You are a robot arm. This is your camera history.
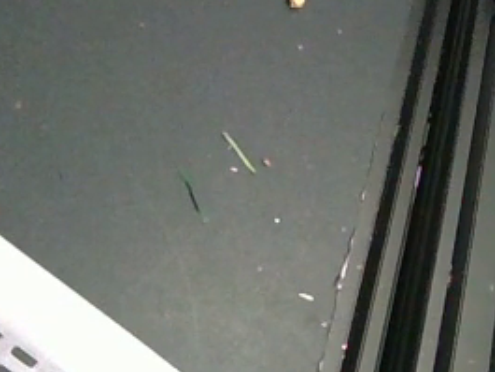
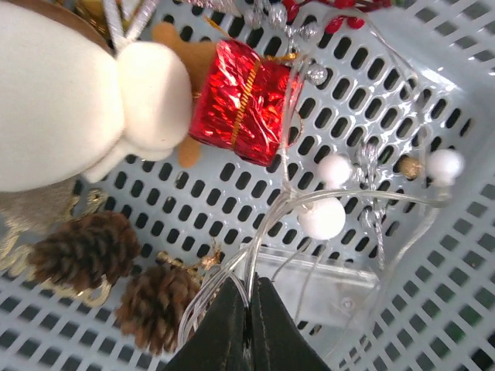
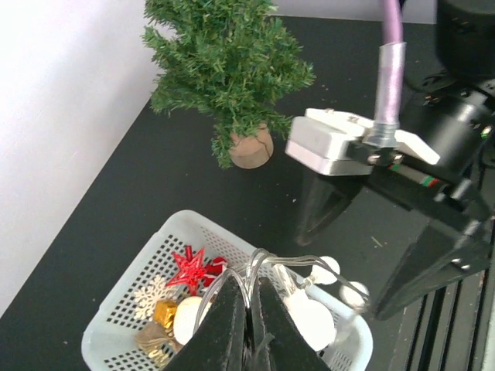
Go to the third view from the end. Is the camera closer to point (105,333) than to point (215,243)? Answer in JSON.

{"result": true}

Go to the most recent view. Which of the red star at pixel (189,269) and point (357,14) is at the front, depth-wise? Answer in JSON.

{"result": "red star at pixel (189,269)"}

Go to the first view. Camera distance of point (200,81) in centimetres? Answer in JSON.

{"result_cm": 33.5}

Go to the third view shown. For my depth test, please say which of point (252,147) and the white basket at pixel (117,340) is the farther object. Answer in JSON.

{"result": "point (252,147)"}

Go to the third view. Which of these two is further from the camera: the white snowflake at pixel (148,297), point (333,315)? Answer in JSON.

{"result": "white snowflake at pixel (148,297)"}

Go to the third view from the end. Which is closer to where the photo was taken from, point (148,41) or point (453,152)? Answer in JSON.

{"result": "point (148,41)"}

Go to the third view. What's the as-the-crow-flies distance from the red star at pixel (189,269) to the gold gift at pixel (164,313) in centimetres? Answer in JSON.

{"result_cm": 8.0}

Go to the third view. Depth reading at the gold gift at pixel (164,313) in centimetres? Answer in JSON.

{"result_cm": 49.3}

